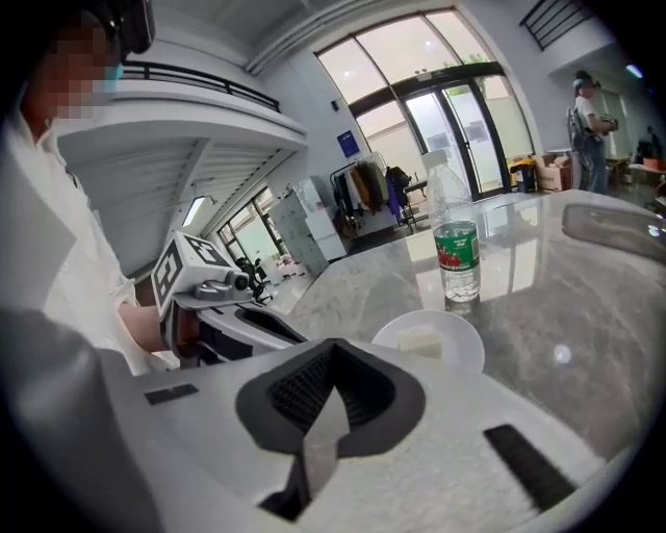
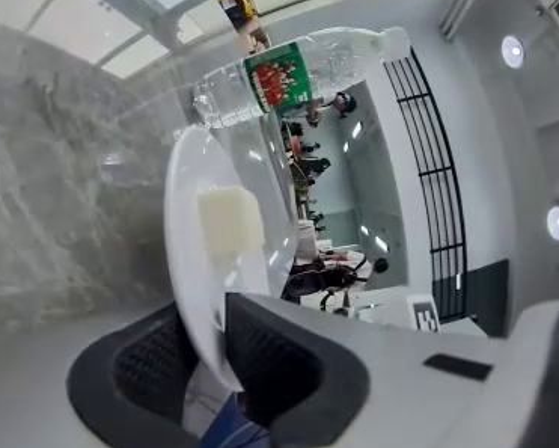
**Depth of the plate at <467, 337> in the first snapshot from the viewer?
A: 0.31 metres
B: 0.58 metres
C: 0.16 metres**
C: 0.16 metres

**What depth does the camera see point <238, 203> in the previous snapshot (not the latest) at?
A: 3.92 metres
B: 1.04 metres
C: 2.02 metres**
A: 3.92 metres

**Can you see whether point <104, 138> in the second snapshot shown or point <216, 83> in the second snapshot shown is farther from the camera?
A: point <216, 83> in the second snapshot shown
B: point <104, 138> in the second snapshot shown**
A: point <216, 83> in the second snapshot shown

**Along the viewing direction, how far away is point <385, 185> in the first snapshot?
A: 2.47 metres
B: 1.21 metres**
A: 2.47 metres

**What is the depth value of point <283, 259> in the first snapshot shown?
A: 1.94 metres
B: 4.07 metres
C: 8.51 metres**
B: 4.07 metres

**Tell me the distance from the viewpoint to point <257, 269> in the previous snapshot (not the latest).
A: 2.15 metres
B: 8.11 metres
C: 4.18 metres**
C: 4.18 metres

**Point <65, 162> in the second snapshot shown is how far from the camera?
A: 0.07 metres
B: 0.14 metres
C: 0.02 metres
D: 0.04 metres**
A: 0.07 metres

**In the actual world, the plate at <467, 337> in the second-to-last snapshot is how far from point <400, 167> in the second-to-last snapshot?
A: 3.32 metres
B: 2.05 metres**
A: 3.32 metres

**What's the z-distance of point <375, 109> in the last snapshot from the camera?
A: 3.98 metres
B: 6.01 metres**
A: 3.98 metres

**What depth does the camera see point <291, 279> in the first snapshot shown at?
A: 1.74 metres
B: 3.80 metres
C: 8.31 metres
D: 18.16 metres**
B: 3.80 metres

